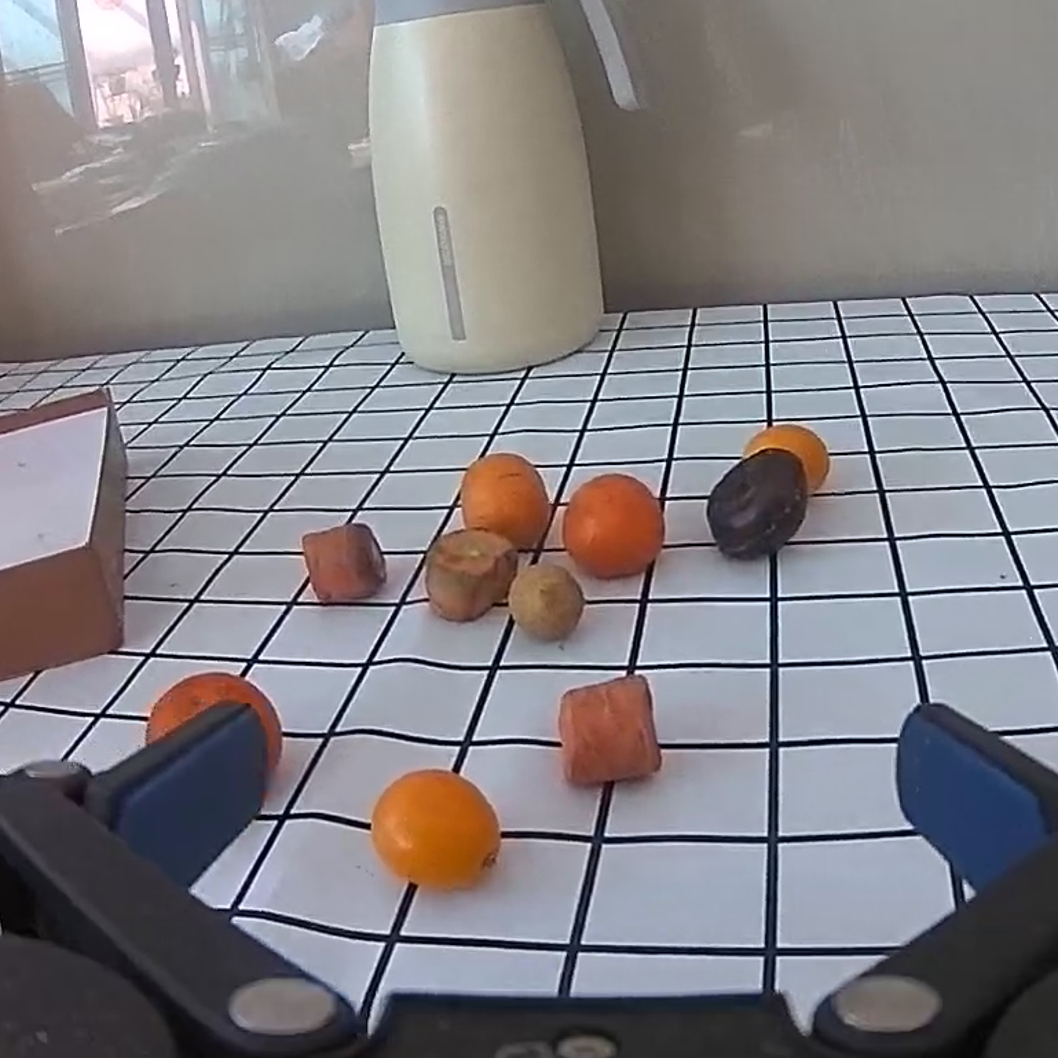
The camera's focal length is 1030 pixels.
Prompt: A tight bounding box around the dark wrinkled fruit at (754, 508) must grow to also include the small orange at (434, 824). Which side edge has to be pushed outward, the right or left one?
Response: Left.

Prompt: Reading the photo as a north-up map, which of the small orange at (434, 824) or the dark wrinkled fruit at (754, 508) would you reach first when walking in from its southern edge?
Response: The small orange.

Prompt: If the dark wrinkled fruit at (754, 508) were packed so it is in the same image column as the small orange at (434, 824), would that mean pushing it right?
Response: No.

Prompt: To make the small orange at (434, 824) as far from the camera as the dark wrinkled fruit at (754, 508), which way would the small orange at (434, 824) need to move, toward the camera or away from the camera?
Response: Away from the camera.

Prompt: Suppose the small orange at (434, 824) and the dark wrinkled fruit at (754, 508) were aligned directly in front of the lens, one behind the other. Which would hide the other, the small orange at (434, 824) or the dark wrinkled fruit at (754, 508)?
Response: The small orange.

